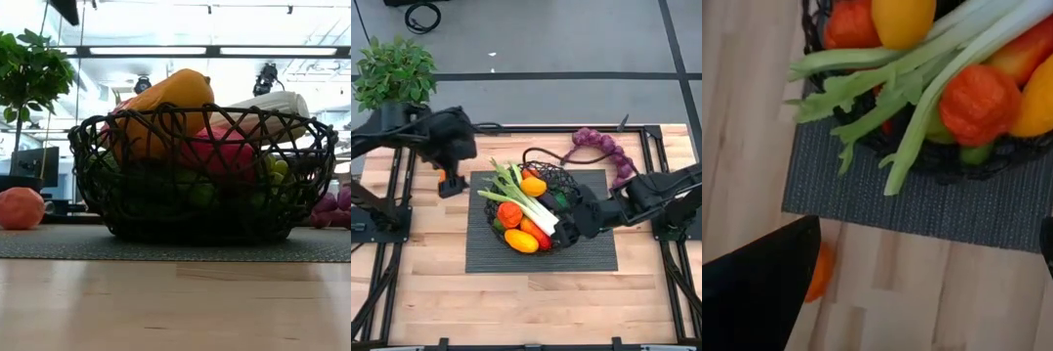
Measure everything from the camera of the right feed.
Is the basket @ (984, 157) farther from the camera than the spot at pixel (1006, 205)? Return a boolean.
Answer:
false
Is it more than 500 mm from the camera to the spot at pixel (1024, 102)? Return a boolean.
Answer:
false
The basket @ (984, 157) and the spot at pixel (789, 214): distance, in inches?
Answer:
10.1 in
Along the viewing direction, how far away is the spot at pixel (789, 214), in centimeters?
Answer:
42.3 cm
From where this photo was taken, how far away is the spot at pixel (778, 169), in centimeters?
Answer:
42.7 cm
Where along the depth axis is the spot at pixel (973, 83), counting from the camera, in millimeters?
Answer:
263 mm
